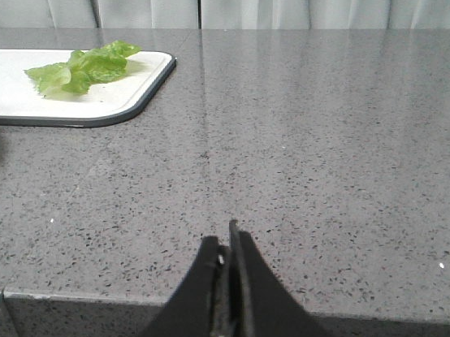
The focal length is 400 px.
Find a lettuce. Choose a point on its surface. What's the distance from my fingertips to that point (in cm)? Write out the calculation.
Where the fingertips would meet: pixel (230, 266), depth ≈ 11.7 cm
Lettuce: pixel (102, 64), depth ≈ 47.5 cm
Forward = object depth − fingertip depth = 47.5 − 11.7 = 35.8 cm
Right of the fingertips ≈ -14.2 cm
Down from the fingertips ≈ -14.0 cm
Distance = √(forward² + right² + down²) = √(35.8² + (-14.2)² + (-14.0)²) = 41.0 cm
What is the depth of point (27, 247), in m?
0.232
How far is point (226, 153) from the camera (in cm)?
32.5
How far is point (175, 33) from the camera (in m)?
0.721
